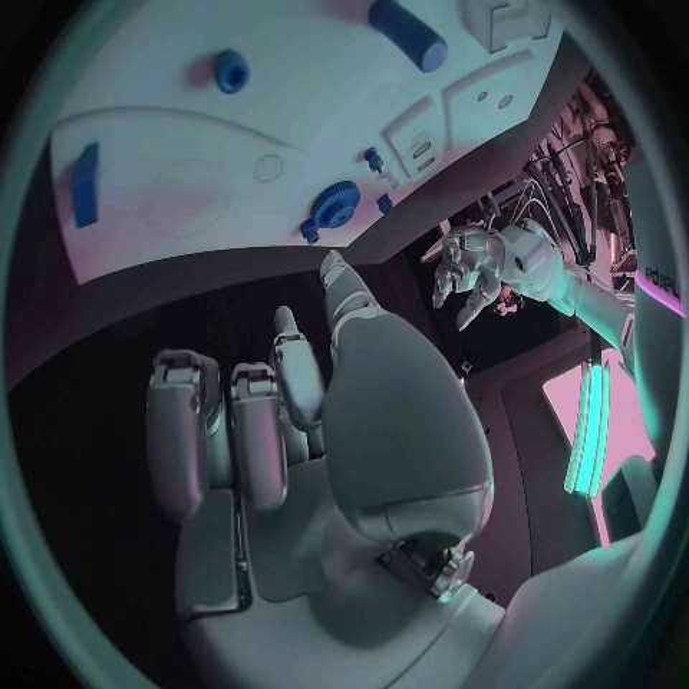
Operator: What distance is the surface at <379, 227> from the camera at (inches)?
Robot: about 14.6 inches
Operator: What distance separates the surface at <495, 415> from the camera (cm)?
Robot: about 166.2 centimetres
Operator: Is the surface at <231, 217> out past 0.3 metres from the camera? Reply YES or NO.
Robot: NO
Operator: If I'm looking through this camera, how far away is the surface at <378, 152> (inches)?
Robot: about 6.2 inches
